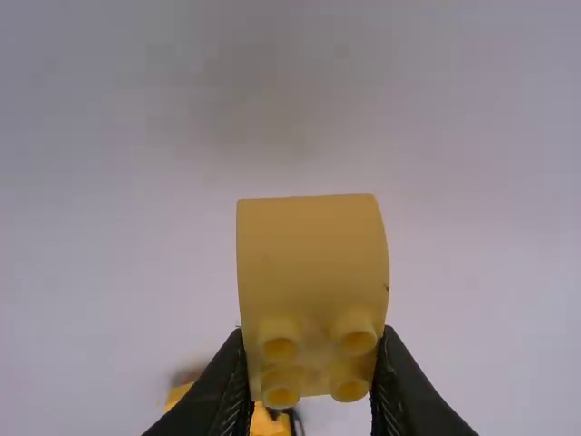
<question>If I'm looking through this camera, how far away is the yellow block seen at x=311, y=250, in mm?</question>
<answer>around 81 millimeters</answer>
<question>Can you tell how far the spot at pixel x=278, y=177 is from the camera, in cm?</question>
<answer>around 14.9 centimeters</answer>
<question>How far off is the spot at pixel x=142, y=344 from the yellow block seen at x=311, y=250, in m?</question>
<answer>around 0.149 meters</answer>
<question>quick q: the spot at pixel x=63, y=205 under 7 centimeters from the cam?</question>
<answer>no</answer>
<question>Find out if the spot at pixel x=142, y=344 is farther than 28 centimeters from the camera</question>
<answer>no</answer>
